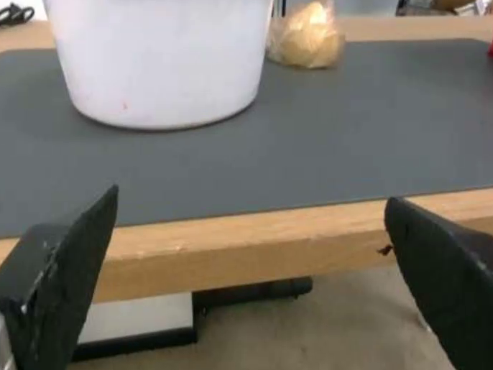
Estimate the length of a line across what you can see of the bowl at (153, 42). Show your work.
Actual span: about 18.5 cm
Edge pixels: (53, 34), (265, 51)
Apparent span = sqrt((265 - 53)^2 + (51 - 34)^2) = 213 px
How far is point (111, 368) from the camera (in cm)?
107.1
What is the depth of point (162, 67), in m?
0.275
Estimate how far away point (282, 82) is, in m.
0.413
